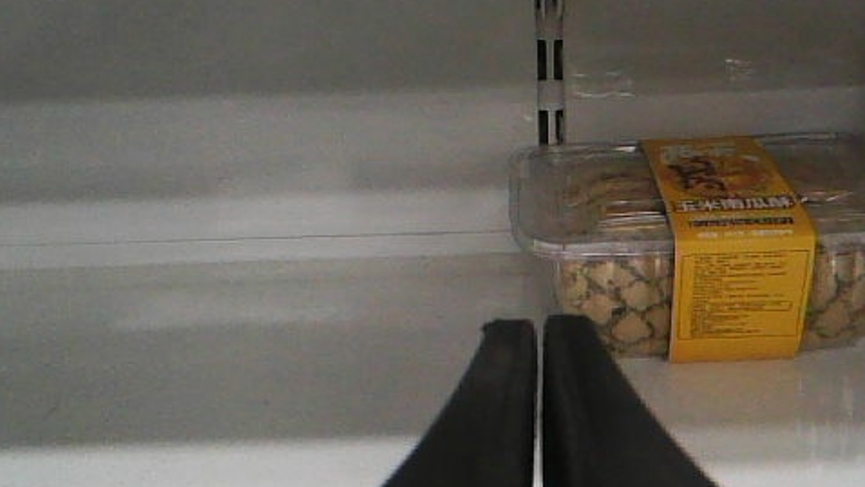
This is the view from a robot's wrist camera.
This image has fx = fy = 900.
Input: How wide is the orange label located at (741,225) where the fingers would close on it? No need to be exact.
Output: 7 centimeters.
